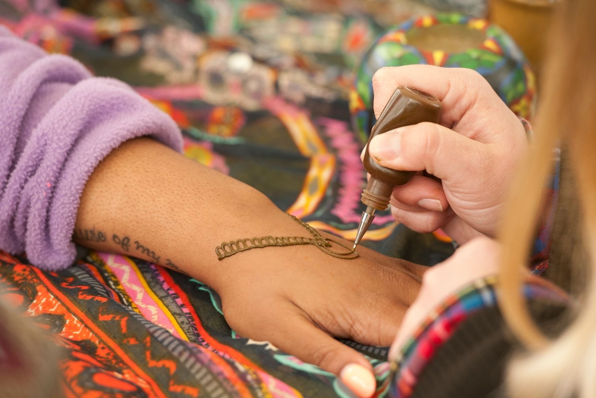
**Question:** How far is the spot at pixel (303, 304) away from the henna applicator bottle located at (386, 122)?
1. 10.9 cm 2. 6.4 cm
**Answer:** 1. 10.9 cm

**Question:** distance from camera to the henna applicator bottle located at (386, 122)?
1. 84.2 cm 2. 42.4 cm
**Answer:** 2. 42.4 cm

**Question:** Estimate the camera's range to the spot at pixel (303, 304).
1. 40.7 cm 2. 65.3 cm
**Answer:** 1. 40.7 cm

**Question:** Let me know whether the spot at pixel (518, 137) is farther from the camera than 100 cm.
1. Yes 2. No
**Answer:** 2. No

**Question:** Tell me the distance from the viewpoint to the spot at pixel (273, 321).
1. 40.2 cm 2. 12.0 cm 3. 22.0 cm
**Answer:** 1. 40.2 cm

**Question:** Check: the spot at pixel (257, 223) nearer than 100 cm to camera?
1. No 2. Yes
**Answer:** 2. Yes

